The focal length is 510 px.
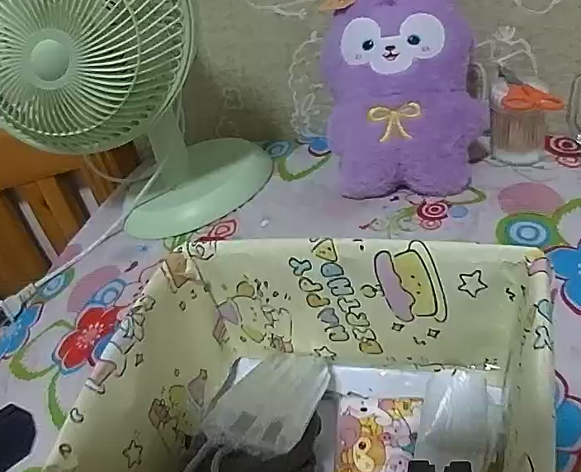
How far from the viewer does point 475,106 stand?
0.425 meters

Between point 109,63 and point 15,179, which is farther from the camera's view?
point 15,179

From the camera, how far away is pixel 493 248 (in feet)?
0.716

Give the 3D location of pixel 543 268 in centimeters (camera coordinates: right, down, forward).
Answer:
(10.8, 1.2, 20.0)

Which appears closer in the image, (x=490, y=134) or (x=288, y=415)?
(x=288, y=415)

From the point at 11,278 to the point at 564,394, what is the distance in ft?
3.223

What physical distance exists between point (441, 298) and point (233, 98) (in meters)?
0.438

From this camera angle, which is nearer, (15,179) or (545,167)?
(545,167)

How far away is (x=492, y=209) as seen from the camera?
404mm

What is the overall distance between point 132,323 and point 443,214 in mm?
272

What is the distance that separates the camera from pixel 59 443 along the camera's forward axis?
0.626ft

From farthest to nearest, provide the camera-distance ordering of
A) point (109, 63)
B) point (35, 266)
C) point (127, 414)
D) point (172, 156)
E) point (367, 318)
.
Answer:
1. point (35, 266)
2. point (172, 156)
3. point (109, 63)
4. point (367, 318)
5. point (127, 414)

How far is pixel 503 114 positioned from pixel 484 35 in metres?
0.099

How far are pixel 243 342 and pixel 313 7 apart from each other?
37.0 cm

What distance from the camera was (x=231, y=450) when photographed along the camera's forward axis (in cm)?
21.1

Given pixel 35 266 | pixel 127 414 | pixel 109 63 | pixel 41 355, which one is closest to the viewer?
pixel 127 414

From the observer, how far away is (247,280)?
0.274 meters

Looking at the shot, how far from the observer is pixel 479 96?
439 mm

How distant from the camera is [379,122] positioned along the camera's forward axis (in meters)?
0.421

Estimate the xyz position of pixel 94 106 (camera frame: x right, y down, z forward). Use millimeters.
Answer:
(-163, -110, 385)

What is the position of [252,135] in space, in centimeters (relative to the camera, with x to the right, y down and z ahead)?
(-5.0, -12.4, 62.4)

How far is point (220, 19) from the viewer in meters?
0.544

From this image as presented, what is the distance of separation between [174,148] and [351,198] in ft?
0.637
